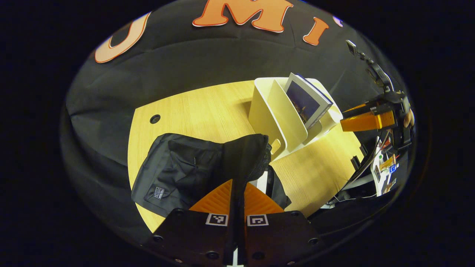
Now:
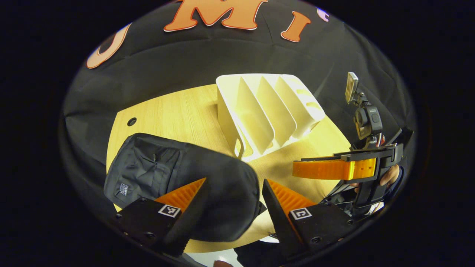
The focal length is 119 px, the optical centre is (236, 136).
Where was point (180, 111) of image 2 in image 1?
[209, 109]
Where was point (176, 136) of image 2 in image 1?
[209, 135]
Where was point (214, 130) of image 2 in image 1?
[246, 128]
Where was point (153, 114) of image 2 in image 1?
[179, 111]
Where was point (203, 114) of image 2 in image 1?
[233, 112]
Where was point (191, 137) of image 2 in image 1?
[224, 135]
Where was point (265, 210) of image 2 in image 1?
[293, 202]
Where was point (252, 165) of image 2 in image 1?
[281, 163]
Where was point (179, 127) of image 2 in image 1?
[210, 125]
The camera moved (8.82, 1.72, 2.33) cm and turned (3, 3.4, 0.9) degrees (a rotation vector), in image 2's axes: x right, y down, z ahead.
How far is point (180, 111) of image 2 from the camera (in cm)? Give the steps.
Match in image 1: (209, 109)
Lens distortion: too large to triangulate
Depth ~ 44.0 cm
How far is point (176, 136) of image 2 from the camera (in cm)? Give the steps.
Match in image 1: (209, 135)
Lens distortion: too large to triangulate
Depth ~ 37.8 cm
